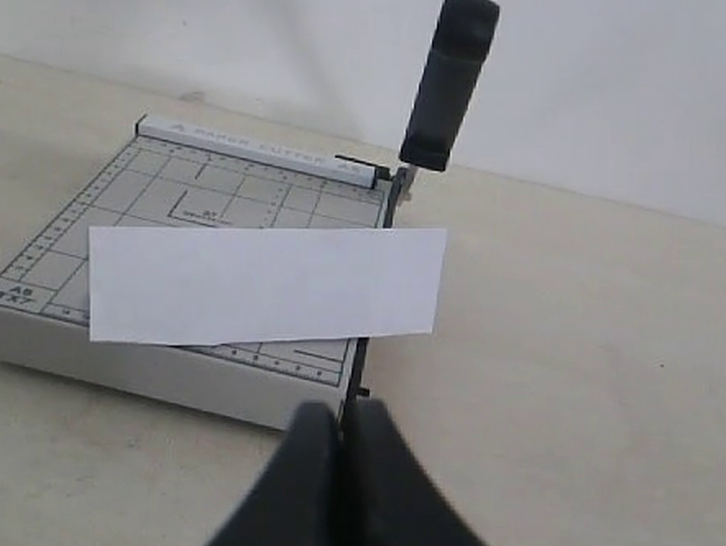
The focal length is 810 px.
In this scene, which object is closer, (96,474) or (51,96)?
(96,474)

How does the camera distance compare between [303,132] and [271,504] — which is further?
[303,132]

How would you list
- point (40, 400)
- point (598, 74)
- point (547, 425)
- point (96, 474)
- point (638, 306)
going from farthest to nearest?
point (598, 74)
point (638, 306)
point (547, 425)
point (40, 400)
point (96, 474)

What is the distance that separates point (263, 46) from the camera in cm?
65.9

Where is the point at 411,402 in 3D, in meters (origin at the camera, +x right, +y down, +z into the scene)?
(0.025, 0.067, 0.424)

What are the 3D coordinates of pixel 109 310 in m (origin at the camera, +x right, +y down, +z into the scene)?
(-0.118, 0.017, 0.377)

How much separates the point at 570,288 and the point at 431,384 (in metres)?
0.16

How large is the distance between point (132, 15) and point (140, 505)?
18.11 inches

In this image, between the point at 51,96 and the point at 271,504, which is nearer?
the point at 271,504

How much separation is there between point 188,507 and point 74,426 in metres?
0.07

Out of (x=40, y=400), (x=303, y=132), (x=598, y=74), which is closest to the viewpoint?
(x=40, y=400)

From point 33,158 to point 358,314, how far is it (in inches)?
11.52

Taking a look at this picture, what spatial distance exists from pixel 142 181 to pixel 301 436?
1.355 ft

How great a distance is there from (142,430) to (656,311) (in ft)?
1.13

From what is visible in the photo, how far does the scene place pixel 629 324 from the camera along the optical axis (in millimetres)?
525

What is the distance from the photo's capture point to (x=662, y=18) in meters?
0.59

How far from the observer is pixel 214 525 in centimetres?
33.8

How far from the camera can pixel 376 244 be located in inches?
18.36

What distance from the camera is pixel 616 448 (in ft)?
1.40

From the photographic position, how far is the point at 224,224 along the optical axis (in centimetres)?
46.6

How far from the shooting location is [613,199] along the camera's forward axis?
0.68 metres

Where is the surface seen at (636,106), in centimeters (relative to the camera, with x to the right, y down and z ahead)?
(21.2, -13.0, 63.2)

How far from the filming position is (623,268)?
585 millimetres
